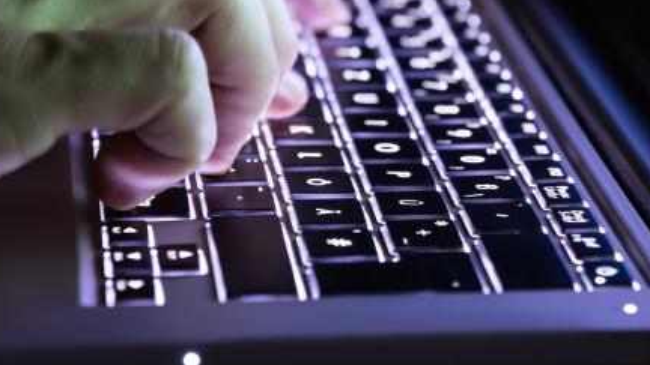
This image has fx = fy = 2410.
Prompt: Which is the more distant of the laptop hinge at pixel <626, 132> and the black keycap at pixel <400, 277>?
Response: the laptop hinge

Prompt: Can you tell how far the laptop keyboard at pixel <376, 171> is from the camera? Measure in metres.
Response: 0.568 metres

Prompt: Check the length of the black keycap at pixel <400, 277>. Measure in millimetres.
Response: 33 millimetres

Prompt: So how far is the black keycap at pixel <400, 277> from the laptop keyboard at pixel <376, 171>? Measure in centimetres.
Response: 5.7 centimetres

